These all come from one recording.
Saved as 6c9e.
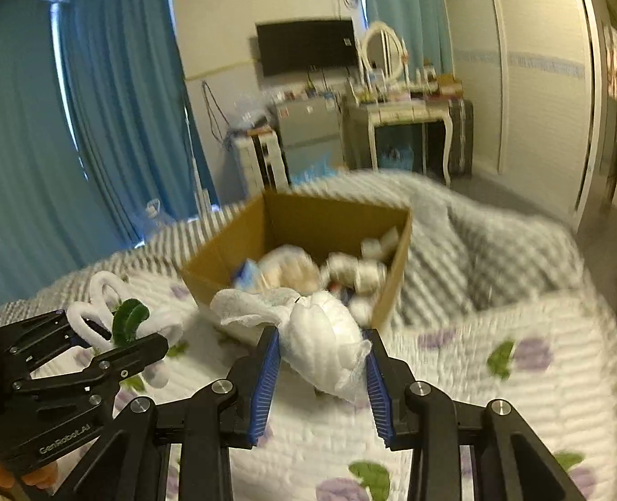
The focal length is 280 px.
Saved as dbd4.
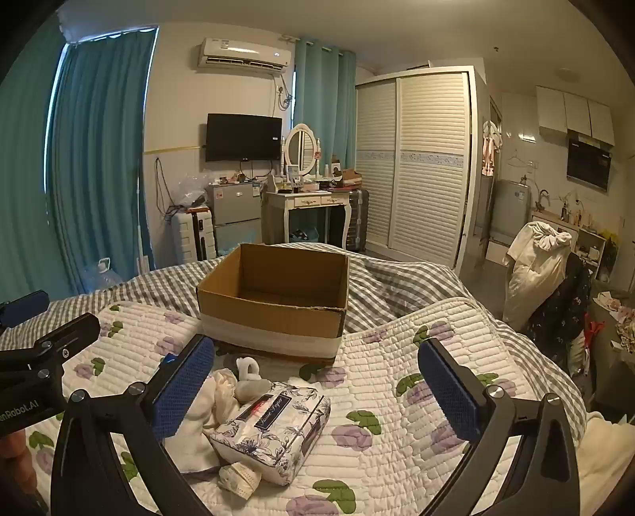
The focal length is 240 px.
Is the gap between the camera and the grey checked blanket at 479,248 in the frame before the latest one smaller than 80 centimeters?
yes

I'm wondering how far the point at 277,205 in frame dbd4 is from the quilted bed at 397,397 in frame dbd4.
197.9 centimeters

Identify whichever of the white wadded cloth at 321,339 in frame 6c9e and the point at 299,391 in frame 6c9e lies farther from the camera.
the point at 299,391 in frame 6c9e

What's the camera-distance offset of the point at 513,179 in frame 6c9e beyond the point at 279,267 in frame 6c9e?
148.4 centimeters

